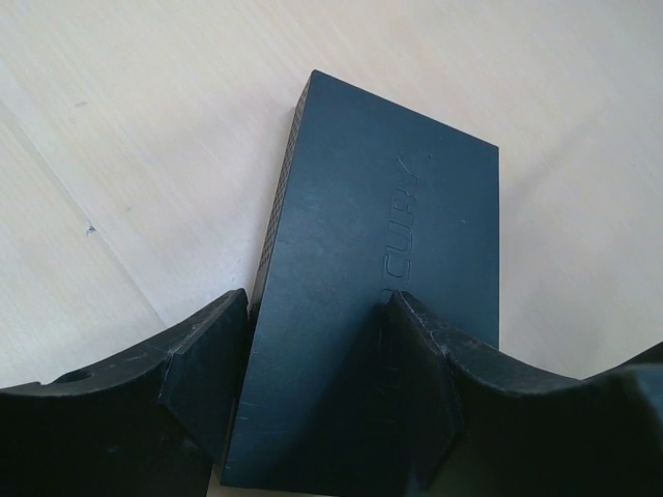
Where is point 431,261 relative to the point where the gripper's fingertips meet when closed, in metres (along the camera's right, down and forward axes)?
(0.043, -0.014, 0.005)

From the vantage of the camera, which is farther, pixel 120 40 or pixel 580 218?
pixel 580 218

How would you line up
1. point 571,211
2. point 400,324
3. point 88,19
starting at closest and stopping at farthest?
point 400,324, point 88,19, point 571,211

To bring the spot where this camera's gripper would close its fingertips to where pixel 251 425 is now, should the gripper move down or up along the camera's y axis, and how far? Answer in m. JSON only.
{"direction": "down", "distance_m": 0.032}

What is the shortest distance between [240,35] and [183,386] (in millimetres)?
172

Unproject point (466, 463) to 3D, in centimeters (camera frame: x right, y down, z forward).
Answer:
(2.2, 3.5, 6.7)

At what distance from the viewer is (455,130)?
0.592 ft

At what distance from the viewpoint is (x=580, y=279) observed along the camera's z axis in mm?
229

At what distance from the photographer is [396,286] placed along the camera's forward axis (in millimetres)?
146

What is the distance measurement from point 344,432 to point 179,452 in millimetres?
55

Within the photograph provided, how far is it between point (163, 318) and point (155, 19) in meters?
0.13

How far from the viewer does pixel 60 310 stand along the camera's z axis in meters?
0.13

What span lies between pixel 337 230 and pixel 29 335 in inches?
4.17

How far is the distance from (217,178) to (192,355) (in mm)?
96

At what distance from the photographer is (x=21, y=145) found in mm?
145

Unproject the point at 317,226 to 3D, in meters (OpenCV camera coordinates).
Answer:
(-0.006, -0.010, 0.141)

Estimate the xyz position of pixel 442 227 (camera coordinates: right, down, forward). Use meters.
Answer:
(0.043, -0.011, 0.161)

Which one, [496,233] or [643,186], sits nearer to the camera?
[496,233]

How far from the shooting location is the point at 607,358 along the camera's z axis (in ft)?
0.72

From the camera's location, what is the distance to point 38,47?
0.16 meters

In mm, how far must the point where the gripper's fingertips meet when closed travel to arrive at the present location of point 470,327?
59

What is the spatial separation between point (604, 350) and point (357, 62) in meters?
0.21

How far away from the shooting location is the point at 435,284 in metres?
0.15

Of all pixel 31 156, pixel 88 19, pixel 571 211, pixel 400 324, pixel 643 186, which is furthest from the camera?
pixel 643 186

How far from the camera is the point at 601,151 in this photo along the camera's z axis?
274 millimetres

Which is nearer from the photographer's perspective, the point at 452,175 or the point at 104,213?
the point at 104,213

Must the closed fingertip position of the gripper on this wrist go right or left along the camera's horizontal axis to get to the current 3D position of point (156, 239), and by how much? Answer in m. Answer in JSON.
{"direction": "left", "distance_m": 0.061}
